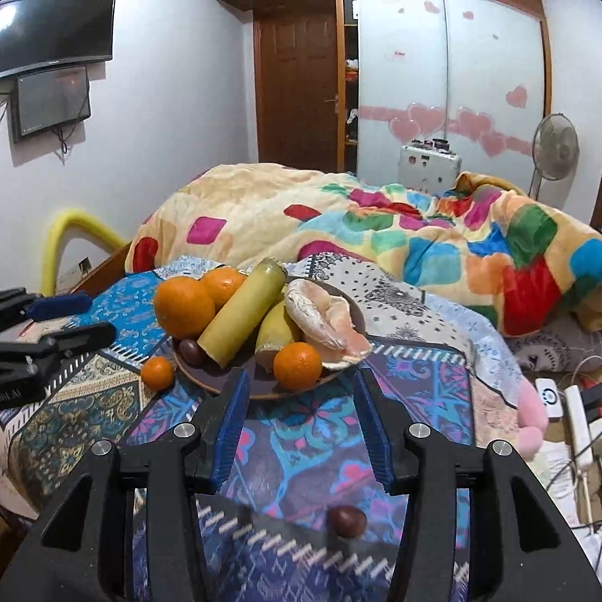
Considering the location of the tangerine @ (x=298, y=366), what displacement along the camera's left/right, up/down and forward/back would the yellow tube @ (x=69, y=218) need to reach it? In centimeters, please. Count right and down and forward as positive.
(102.9, 44.1, -73.3)
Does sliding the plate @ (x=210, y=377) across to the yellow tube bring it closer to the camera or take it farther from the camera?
farther
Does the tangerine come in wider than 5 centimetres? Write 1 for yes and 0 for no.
0
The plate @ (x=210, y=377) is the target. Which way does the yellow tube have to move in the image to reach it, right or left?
right
